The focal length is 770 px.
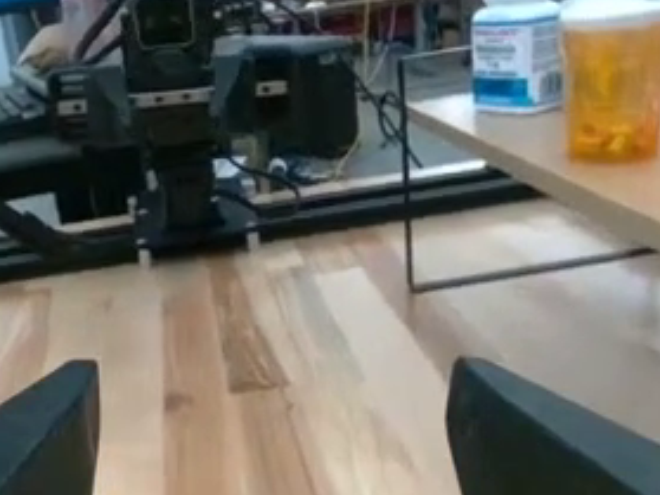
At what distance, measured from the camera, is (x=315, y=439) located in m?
0.44

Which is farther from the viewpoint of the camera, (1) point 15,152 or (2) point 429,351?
(1) point 15,152

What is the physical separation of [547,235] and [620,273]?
103mm

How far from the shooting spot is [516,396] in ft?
0.31

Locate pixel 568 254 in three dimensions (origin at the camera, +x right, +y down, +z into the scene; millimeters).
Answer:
(192, 6, 669)

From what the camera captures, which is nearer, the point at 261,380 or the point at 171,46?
the point at 261,380

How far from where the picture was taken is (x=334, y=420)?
0.46 m

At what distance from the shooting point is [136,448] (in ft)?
1.45

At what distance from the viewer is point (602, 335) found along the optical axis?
1.752ft

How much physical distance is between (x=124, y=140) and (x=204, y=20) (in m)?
0.11

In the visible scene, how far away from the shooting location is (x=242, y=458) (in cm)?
42.6

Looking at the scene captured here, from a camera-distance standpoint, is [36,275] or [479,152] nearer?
[479,152]

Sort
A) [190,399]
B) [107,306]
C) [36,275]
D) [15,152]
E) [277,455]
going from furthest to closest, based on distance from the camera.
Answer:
[15,152] → [36,275] → [107,306] → [190,399] → [277,455]

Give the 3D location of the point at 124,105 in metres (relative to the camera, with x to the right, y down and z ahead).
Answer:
(-0.145, -0.100, 0.531)

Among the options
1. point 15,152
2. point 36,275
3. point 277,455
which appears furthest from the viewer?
point 15,152

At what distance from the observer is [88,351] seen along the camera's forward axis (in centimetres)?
56.5

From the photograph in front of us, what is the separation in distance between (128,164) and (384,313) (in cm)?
60.3

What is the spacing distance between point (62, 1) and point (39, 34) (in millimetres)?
180

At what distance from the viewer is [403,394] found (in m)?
0.48

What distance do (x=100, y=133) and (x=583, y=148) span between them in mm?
330

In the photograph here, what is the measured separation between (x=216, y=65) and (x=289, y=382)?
9.13 inches

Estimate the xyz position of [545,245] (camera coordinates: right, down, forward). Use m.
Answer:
(0.181, -0.002, 0.697)

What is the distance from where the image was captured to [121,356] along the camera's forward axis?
55.2cm
